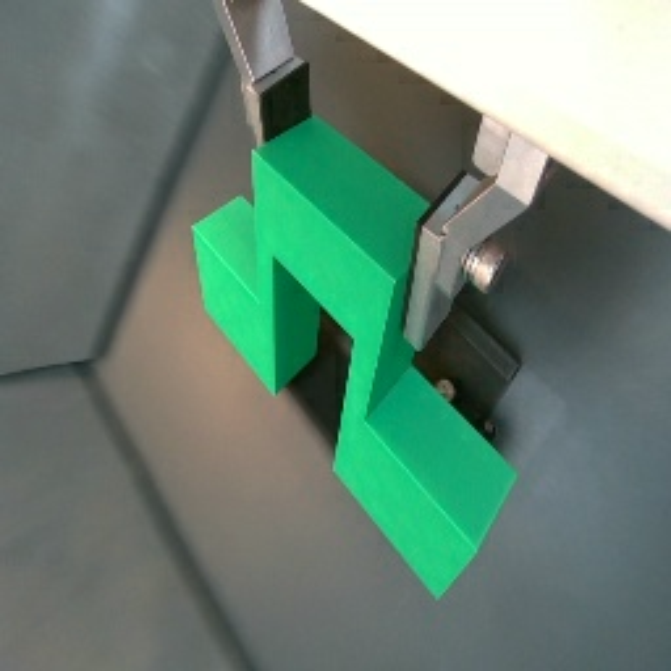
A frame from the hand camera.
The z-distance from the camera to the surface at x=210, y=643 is 0.282 m.
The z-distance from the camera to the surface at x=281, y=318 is 0.185 m.
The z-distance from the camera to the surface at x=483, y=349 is 0.173 m.
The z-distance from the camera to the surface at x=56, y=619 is 0.280 m.
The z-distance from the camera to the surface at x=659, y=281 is 0.185 m.
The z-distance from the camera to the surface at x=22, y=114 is 0.296 m.
